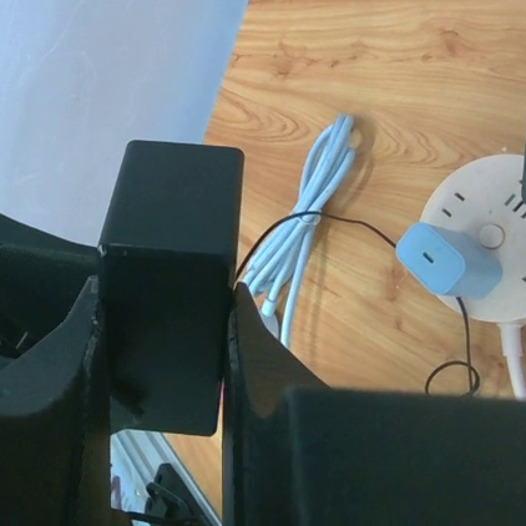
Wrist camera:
Do you know how wide the light blue charger is? Use cm. Format: JSON
Answer:
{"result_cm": 5.7}
What's the length of the vector from the round white power strip at (x=521, y=246) to the light blue charger at (x=451, y=258)? Use cm. Format: JSON
Answer:
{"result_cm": 4.8}
How far away does the light blue charger sit from the point where this was shot? Use cm. Format: JSON
Answer:
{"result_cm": 28.9}
